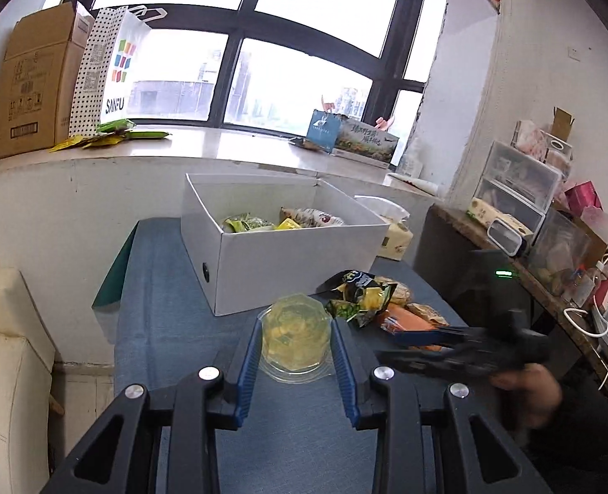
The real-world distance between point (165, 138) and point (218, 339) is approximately 55.1 cm.
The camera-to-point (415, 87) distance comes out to 92.7 cm.
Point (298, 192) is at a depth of 53.1 cm.
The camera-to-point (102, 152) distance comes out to 37.8 cm.
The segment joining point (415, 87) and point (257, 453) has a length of 131.2 cm.
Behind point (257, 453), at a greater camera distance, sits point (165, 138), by 38.6 cm.
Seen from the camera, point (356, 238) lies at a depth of 37.9 cm.
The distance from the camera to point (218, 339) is 27.6 cm.
